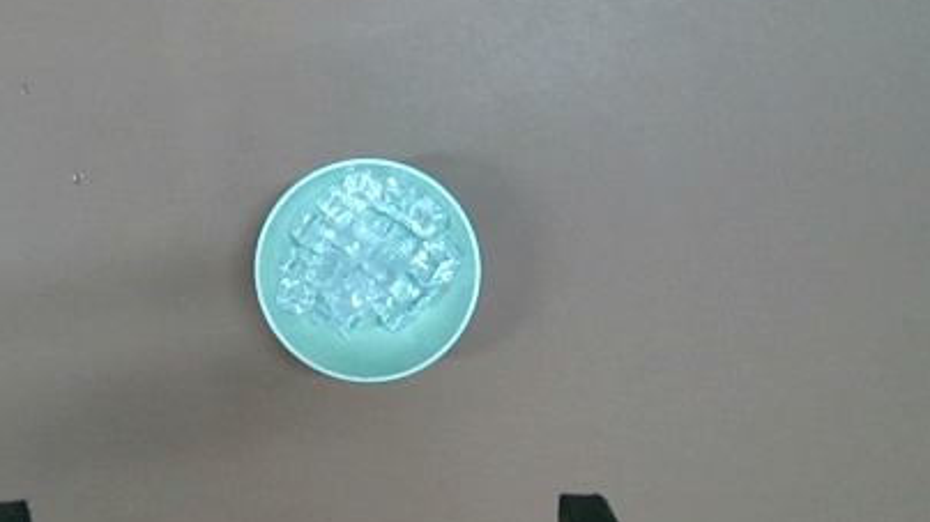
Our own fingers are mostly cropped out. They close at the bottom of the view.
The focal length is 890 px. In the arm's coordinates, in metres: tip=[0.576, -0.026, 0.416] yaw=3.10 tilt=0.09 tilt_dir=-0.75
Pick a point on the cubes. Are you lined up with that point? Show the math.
Cubes: at (367, 256)
Spot straight below the gripper: (377, 250)
Gap right in the picture ≈ -0.007 m
Gap up in the picture ≈ -0.003 m
Picture right, in the arm's axes = (cos(yaw), sin(yaw)) = (cos(3.10), sin(3.10)) = (-0.999, 0.042)
Picture up, in the arm's axes = (-sin(yaw), cos(yaw)) = (-0.042, -0.999)
Move = gap right * picture right + gap up * picture up = -0.007 * (-0.999, 0.042) + (-0.003) * (-0.042, -0.999) = (0.007, 0.003) m
Target = tip + move = (0.576, -0.026) + (0.007, 0.003) = (0.583, -0.023) m
Distance to move = sqrt(0.007^2 + 0.003^2) = 0.008 m
Lined up (within 0.02 m)? 0.008 < 0.02, so yes
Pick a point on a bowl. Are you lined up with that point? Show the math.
Bowl: at (295, 329)
Spot straight below the gripper: (377, 250)
Gap right in the picture ≈ -0.051 m
Gap up in the picture ≈ -0.047 m
Picture right, in the arm's axes = (cos(yaw), sin(yaw)) = (cos(3.10), sin(3.10)) = (-0.999, 0.042)
Picture up, in the arm's axes = (-sin(yaw), cos(yaw)) = (-0.042, -0.999)
Move = gap right * picture right + gap up * picture up = -0.051 * (-0.999, 0.042) + (-0.047) * (-0.042, -0.999) = (0.053, 0.045) m
Target = tip + move = (0.576, -0.026) + (0.053, 0.045) = (0.629, 0.019) m
Distance to move = sqrt(0.053^2 + 0.045^2) = 0.070 m
Lined up (within 0.02 m)? 0.070 >= 0.02, so no
